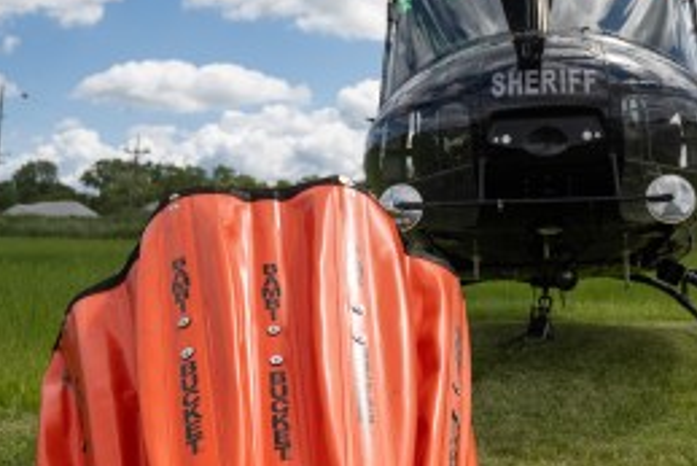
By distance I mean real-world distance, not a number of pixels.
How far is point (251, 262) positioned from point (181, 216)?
0.25 m

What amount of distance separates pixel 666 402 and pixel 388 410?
299cm

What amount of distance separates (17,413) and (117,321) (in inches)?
143

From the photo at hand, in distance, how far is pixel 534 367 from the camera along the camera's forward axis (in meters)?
5.78

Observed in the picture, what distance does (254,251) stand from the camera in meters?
2.40

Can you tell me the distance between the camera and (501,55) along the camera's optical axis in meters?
5.13

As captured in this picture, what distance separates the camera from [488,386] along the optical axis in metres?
5.26

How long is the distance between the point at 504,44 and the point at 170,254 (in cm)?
351

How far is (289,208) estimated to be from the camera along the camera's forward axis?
2559mm

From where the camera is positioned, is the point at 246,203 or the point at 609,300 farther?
the point at 609,300

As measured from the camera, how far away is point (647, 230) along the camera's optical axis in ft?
16.4

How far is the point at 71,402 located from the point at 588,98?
10.8 feet

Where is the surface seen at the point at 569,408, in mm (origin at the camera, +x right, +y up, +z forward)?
(1210, -954, 4618)

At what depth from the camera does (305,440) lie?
208 cm

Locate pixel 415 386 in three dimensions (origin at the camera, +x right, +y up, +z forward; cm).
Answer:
(19, -41, 235)

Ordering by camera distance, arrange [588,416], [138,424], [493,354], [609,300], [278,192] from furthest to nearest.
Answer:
[609,300]
[493,354]
[588,416]
[278,192]
[138,424]

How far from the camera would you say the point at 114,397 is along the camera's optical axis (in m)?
2.28

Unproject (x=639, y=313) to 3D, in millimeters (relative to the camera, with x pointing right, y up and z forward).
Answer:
(3951, -1109, 11262)

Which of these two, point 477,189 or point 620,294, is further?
point 620,294

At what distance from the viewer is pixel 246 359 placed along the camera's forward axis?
7.24 ft

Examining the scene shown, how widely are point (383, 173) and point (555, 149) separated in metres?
1.17

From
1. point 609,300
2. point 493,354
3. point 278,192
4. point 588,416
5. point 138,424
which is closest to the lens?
point 138,424

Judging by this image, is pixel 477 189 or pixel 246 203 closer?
pixel 246 203
